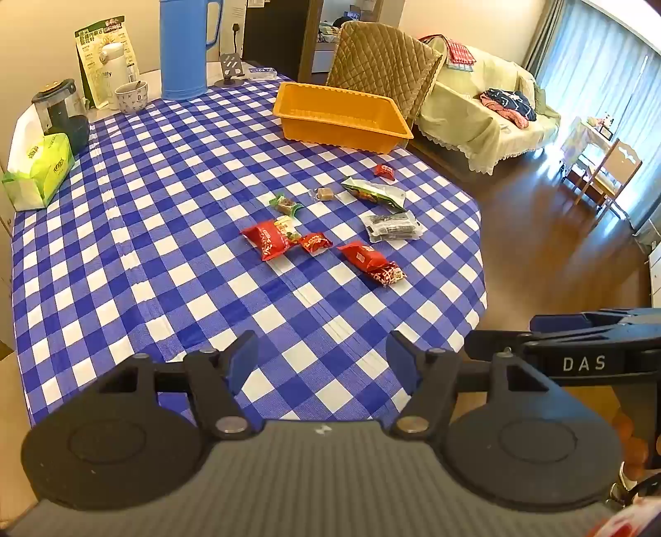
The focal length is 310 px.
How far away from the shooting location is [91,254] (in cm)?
34.2

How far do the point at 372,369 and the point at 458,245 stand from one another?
10.57 inches

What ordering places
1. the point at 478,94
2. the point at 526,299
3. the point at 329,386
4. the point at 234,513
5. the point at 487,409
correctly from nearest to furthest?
the point at 234,513 → the point at 487,409 → the point at 329,386 → the point at 526,299 → the point at 478,94

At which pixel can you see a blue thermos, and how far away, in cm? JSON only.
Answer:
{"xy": [184, 45], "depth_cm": 56.4}

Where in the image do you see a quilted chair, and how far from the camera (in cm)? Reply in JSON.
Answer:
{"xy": [383, 62], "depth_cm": 95.5}

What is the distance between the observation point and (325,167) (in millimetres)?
539

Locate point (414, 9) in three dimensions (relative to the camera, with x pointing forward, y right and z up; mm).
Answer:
(1612, 675, 1832)

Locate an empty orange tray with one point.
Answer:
(342, 117)

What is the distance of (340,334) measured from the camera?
0.34 m

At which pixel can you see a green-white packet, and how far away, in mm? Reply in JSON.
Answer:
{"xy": [372, 191], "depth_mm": 476}

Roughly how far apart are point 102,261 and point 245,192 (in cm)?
23.9

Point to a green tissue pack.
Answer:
(39, 171)

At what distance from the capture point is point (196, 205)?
1.408 feet

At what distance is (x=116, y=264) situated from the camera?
34.1 centimetres

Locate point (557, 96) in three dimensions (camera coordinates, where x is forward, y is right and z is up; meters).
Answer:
(2.940, 3.358, 2.351)

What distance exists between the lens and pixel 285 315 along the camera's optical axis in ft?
1.12

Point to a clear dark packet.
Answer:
(393,226)

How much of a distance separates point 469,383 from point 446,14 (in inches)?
110.68

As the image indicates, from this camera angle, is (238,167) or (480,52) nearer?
(238,167)

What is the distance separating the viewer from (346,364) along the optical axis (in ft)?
1.04

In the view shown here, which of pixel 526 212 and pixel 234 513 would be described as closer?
pixel 234 513

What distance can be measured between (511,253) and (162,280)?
2.00 meters

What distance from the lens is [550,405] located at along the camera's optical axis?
2.14 inches
